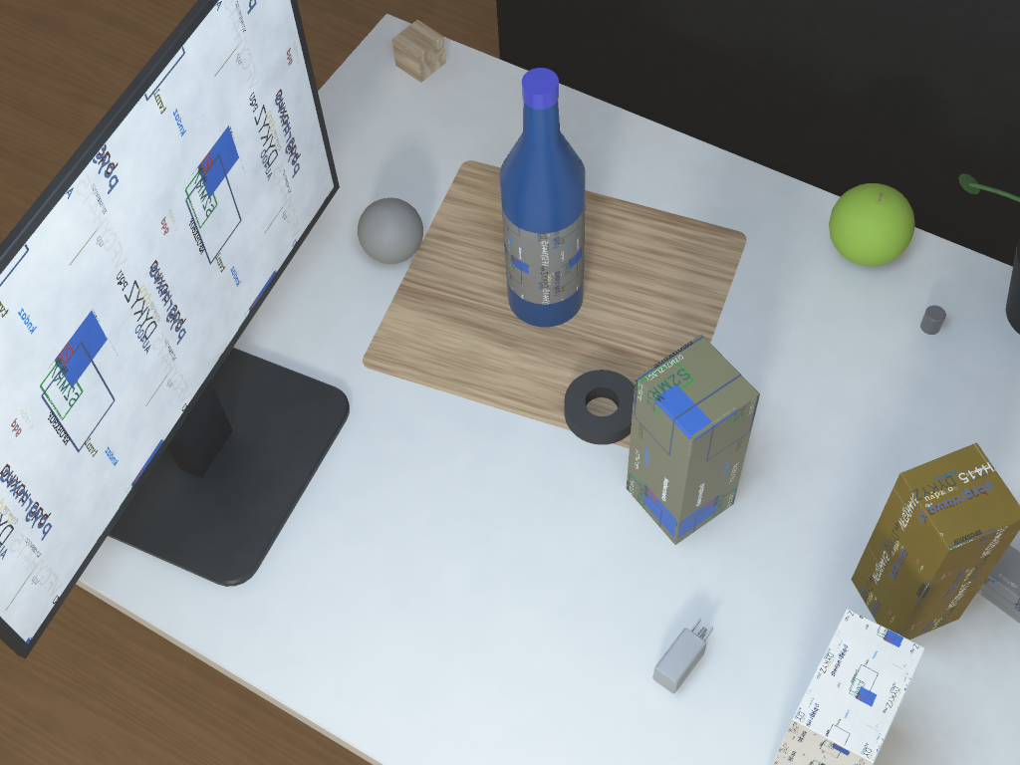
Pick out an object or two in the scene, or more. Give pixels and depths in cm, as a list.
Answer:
- box (851, 696): 93.5 cm

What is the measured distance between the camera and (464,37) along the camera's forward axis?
94.63 inches

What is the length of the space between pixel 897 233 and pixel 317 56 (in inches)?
55.27

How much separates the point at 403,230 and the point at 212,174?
0.994 feet

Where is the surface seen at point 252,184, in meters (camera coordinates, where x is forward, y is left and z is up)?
(1.097, 0.214, 0.164)

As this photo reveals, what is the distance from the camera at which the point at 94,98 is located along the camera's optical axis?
2.359 metres

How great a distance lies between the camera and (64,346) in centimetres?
92.5

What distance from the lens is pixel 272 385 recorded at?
1272 mm

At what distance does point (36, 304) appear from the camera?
34.59 inches

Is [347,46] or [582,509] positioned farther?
[347,46]

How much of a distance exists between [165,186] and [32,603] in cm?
33.1

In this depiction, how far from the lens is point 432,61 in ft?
4.852

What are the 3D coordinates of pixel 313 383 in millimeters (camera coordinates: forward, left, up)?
(1272, 189, -1)

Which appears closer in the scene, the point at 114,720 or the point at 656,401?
the point at 656,401

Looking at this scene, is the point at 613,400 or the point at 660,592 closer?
the point at 660,592

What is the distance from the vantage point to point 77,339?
3.074 feet

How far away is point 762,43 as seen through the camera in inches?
63.79

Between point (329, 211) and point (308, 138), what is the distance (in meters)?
0.236
